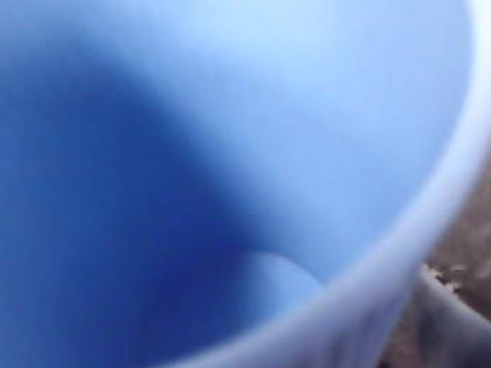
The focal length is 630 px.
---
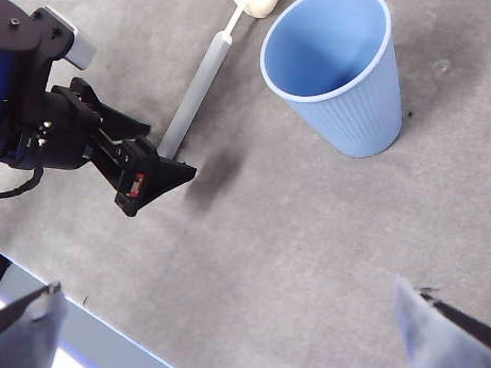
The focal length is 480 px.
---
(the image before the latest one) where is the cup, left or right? Left
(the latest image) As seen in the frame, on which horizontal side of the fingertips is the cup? Right
